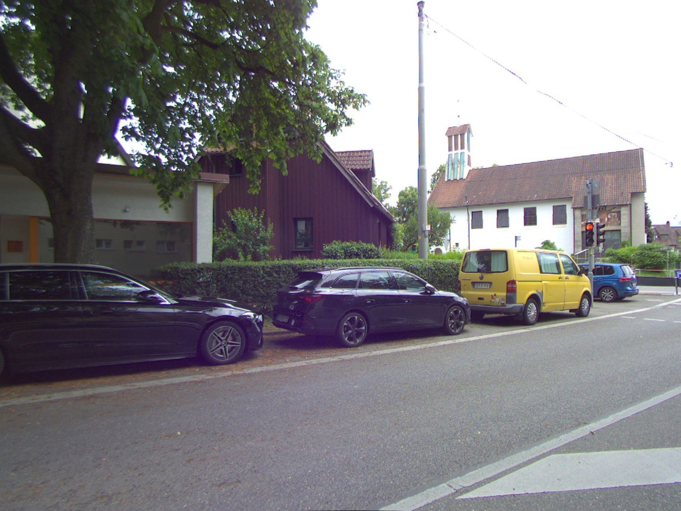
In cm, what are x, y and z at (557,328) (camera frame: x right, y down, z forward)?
(503, 162, 949)

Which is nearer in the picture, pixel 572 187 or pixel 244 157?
pixel 244 157

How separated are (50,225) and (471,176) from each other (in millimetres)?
56787

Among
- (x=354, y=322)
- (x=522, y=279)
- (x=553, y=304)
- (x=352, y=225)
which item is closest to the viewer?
(x=354, y=322)

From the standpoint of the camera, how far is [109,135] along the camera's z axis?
700 cm

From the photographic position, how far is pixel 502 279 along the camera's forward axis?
10368 millimetres

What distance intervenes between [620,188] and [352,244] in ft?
136

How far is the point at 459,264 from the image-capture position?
11.5m

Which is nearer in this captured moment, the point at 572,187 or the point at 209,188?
the point at 209,188

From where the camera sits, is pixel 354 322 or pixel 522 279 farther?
pixel 522 279

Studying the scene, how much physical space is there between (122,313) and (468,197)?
5309 centimetres

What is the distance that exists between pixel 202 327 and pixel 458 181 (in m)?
56.6

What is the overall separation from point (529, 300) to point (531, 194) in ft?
144

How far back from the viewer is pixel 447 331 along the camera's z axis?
9.03m

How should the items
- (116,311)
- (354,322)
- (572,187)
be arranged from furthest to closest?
(572,187) → (354,322) → (116,311)

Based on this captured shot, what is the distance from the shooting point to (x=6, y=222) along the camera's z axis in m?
12.9

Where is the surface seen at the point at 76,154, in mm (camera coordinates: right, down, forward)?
(-4838, -1786, 7911)

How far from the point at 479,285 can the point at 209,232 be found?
11194 millimetres

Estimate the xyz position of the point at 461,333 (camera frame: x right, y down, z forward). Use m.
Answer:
(2.58, 1.61, 8.86)

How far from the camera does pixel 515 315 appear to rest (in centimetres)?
1044

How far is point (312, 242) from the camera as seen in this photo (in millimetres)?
18056

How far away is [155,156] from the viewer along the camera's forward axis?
31.4ft

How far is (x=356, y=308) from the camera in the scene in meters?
8.00
